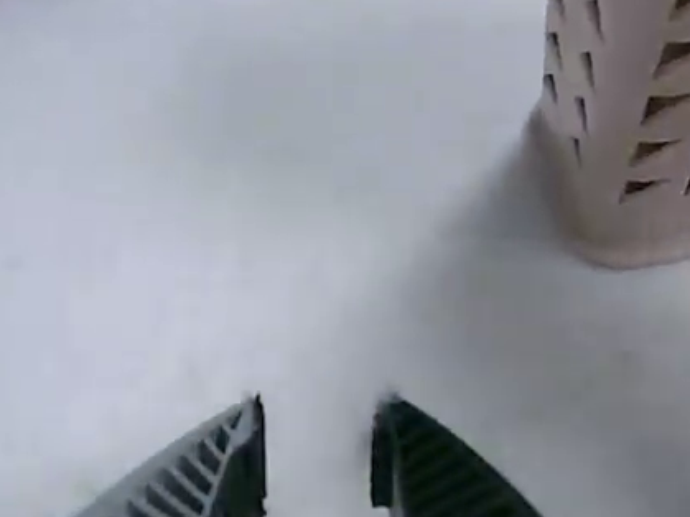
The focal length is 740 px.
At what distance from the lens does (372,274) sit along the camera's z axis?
228mm

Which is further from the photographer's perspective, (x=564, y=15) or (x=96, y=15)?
(x=96, y=15)

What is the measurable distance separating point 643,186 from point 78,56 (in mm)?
227

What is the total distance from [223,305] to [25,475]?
0.075 metres

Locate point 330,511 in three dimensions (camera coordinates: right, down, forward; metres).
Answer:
(-0.004, 0.066, 0.194)

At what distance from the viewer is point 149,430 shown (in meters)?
0.213

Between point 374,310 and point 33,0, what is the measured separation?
230 millimetres

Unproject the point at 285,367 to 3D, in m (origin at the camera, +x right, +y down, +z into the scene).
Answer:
(-0.017, 0.032, 0.216)

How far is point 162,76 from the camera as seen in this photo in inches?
11.49

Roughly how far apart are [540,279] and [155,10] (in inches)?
7.97

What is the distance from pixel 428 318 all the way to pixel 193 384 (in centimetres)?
7.2

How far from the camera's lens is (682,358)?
0.202 m

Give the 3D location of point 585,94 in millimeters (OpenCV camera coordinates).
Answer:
(61, -42, 196)

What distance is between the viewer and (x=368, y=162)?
25.0 centimetres

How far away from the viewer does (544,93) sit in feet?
0.797

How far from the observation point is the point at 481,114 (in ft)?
0.832

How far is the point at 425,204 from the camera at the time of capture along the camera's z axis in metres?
0.238

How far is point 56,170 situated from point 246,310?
0.100 meters

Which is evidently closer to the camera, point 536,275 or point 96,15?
point 536,275

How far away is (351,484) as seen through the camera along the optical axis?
0.197m
